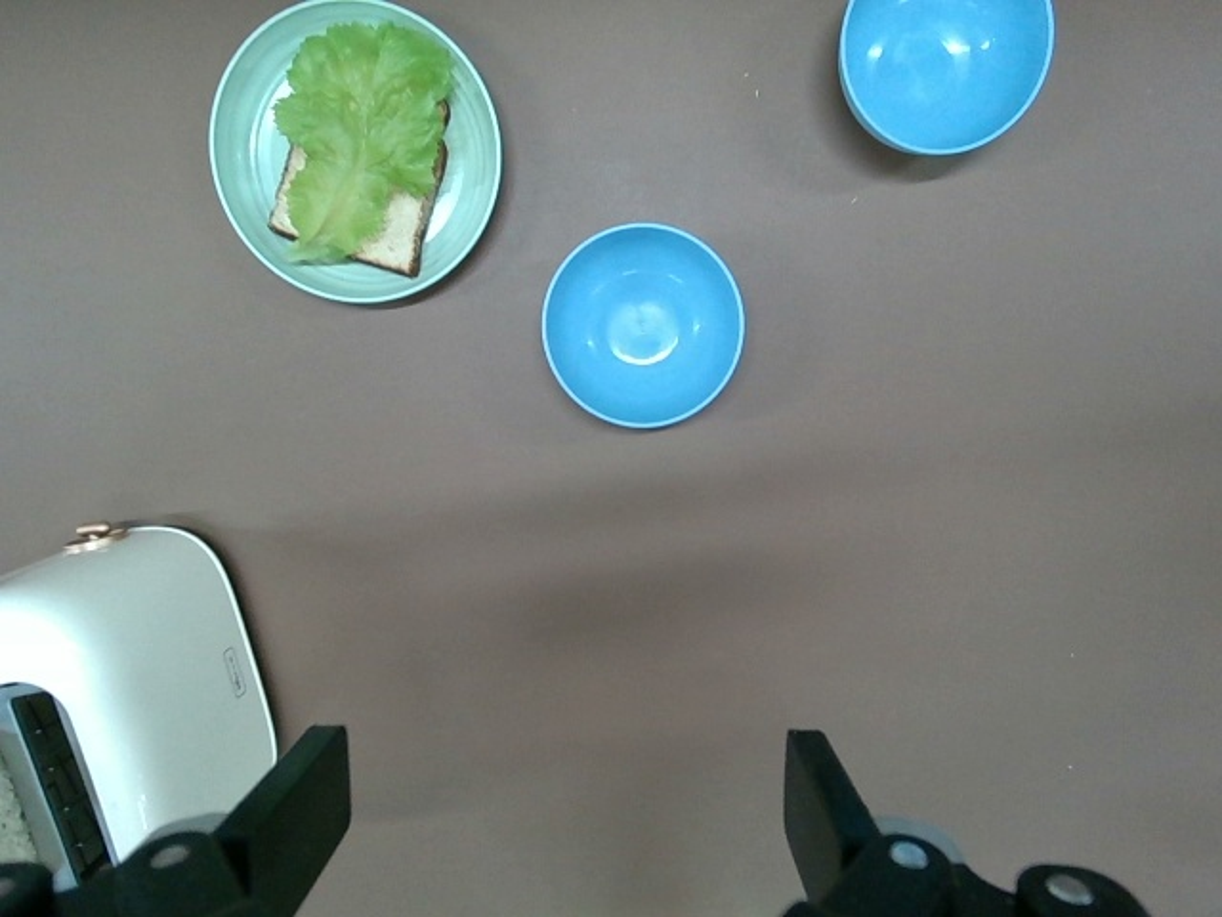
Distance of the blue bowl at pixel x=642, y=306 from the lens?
20.8 inches
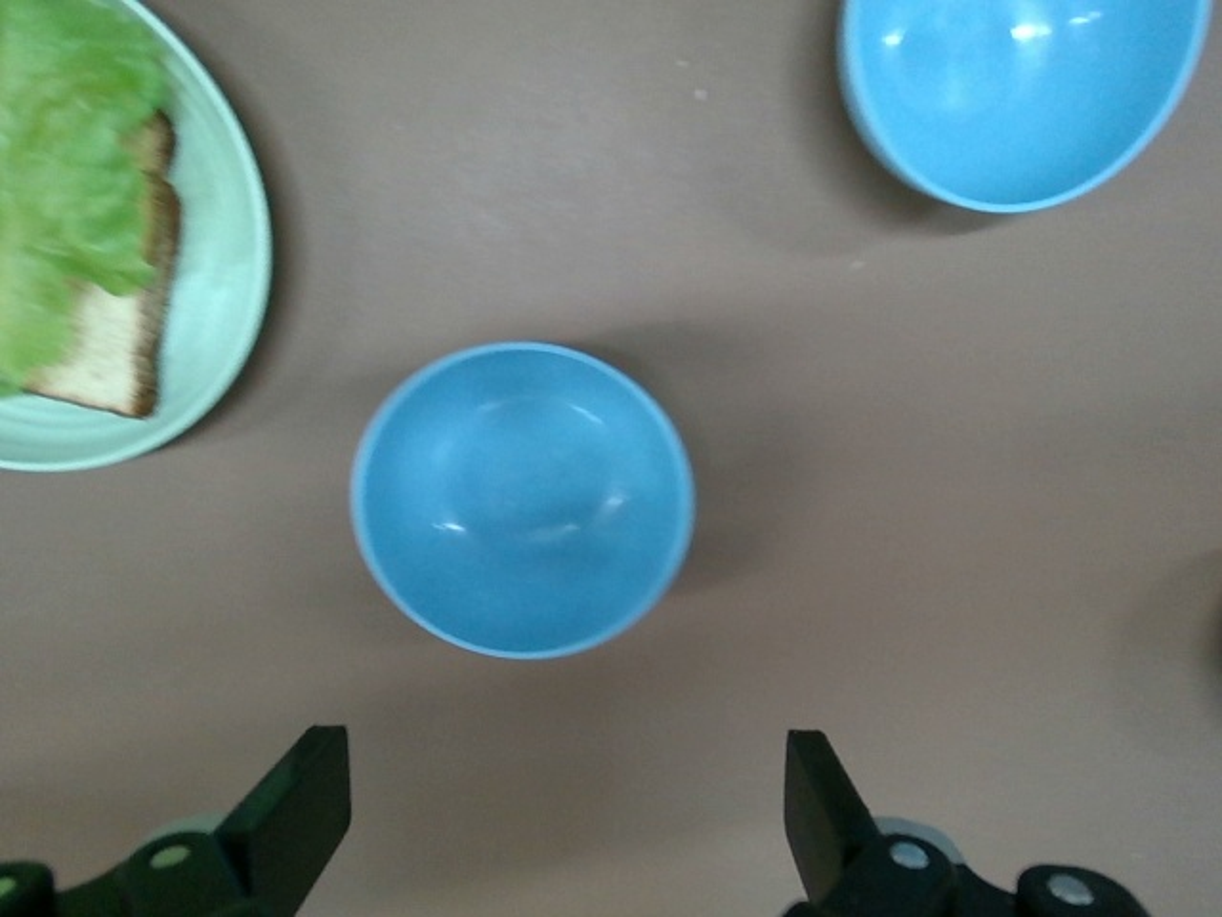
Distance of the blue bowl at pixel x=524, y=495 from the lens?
13.3 inches
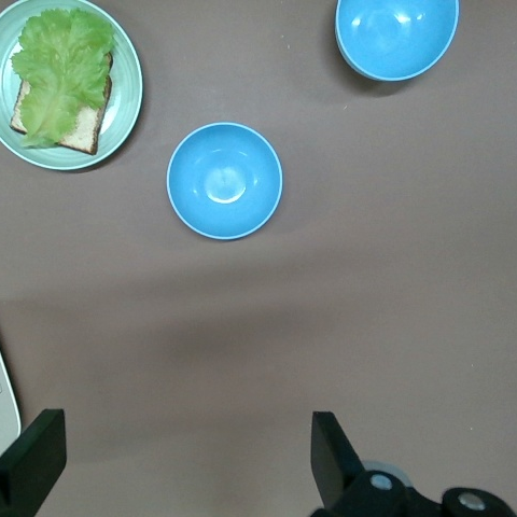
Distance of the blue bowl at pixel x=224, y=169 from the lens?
20.5 inches
